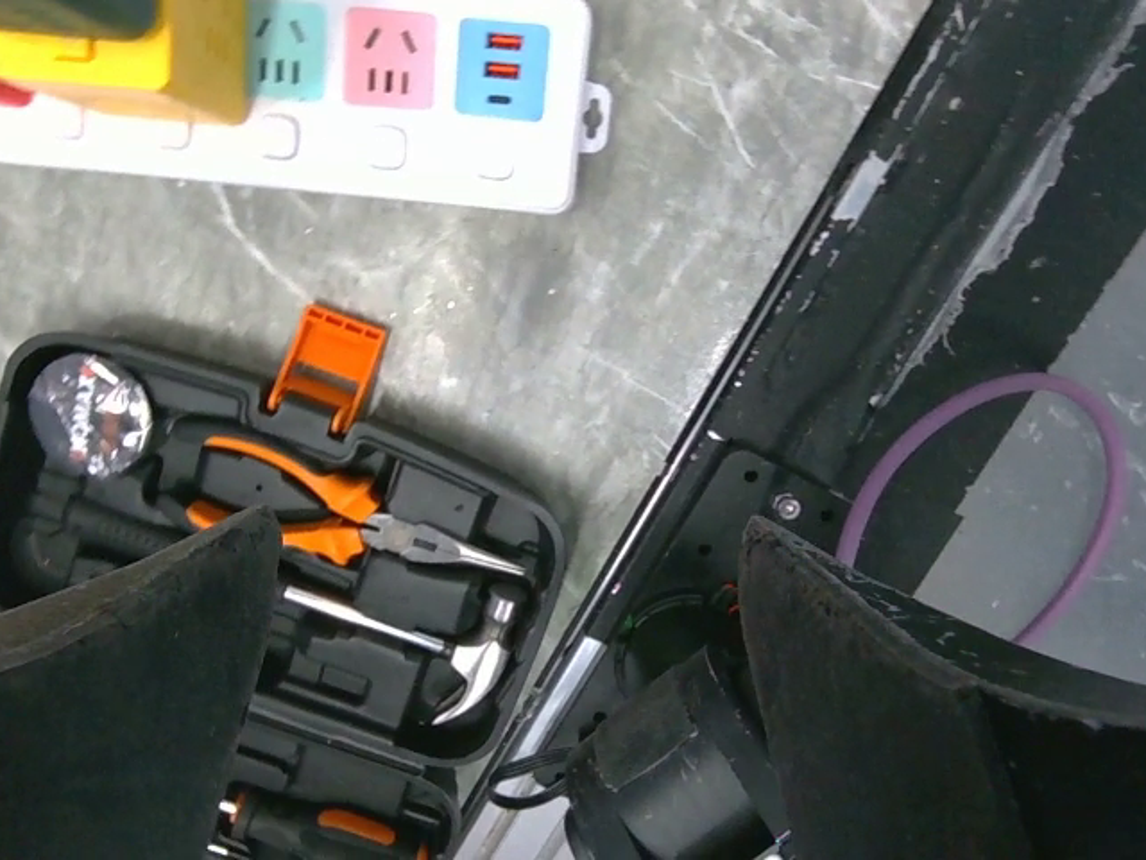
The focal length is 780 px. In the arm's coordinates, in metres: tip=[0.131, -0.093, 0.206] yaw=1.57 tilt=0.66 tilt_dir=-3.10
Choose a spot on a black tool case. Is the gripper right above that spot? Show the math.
Black tool case: at (339, 748)
Where the gripper would land: (543, 370)
Error right in the picture ~ -0.094 m
Error up in the picture ~ -0.177 m
Picture right, in the arm's axes = (cos(yaw), sin(yaw)) = (cos(1.57), sin(1.57)) = (0.001, 1.000)
Picture up, in the arm's axes = (-sin(yaw), cos(yaw)) = (-1.000, 0.001)
Move = error right * picture right + error up * picture up = -0.094 * (0.001, 1.000) + (-0.177) * (-1.000, 0.001) = (0.177, -0.094) m
Target = tip + move = (0.131, -0.093) + (0.177, -0.094) = (0.308, -0.187) m
Length of the move = sqrt(0.177**2 + (-0.094)**2) = 0.200 m
Lined up (within 0.02 m)? 0.200 >= 0.02, so no
